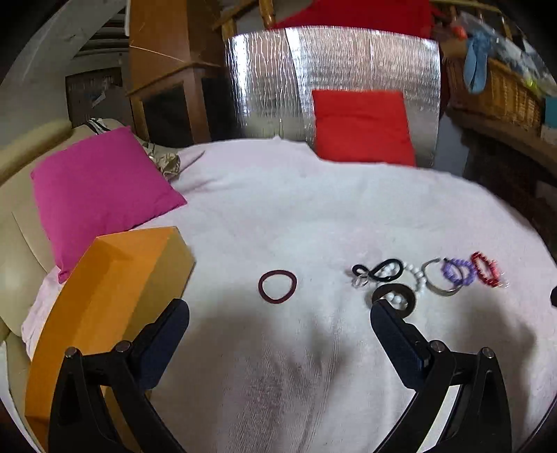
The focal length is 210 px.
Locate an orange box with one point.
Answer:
(103, 296)

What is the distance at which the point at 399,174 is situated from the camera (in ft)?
1.655

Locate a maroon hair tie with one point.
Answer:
(277, 286)

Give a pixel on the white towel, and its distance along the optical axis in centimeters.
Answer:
(312, 216), 36.1 centimeters

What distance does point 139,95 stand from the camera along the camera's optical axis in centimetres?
68.1

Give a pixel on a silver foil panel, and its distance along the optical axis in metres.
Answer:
(271, 87), 0.797 metres

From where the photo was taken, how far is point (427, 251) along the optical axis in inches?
10.05

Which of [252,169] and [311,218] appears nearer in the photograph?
[311,218]

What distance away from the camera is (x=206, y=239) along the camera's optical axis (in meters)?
0.340

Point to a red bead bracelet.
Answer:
[483,269]

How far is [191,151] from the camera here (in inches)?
23.94

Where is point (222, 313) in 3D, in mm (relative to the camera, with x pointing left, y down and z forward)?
(62, 82, 223)

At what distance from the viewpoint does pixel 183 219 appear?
0.415 m

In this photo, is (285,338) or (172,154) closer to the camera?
(285,338)

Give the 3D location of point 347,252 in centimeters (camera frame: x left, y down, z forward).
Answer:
(-9.5, 1.8, 28.0)

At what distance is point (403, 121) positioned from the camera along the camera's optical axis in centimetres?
66.5

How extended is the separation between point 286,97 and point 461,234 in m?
0.882

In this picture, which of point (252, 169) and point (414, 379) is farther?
point (252, 169)

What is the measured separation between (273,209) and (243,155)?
11.05 inches

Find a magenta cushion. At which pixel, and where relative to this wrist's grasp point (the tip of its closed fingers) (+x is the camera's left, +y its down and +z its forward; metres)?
(101, 187), offset (0.407, -0.153, 0.226)

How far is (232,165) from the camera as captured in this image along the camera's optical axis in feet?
1.867

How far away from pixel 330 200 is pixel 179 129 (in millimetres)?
793

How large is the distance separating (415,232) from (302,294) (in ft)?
0.698
